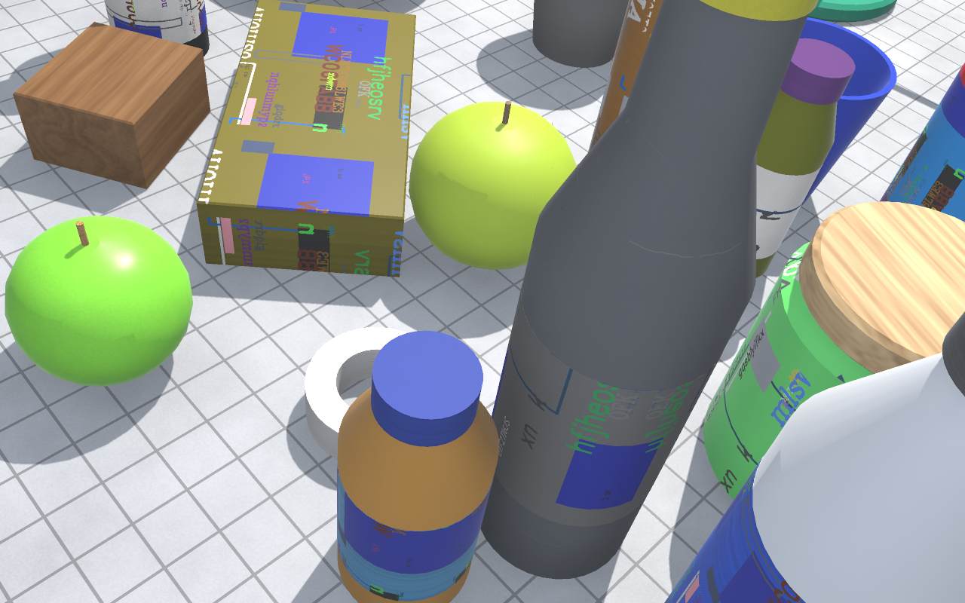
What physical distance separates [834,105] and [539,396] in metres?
0.21

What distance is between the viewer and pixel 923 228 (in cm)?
29.6

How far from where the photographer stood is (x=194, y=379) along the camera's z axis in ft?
1.15

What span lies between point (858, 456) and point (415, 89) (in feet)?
1.24

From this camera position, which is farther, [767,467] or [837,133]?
[837,133]

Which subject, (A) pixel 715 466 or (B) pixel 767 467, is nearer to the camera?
(B) pixel 767 467

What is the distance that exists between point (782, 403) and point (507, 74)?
0.996ft

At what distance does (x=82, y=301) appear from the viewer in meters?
0.30

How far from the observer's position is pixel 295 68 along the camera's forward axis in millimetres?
439

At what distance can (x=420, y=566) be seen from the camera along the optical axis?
0.27 meters

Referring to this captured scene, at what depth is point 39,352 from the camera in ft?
1.01

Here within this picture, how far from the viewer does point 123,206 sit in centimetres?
41.1

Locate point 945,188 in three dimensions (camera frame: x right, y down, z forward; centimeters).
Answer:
(21.4, -5.2, 39.8)

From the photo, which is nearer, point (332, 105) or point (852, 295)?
point (852, 295)

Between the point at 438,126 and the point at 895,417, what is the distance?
25.2cm

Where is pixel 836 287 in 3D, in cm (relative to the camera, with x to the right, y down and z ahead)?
(11.1, -0.4, 27.0)

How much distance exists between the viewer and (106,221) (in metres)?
0.32
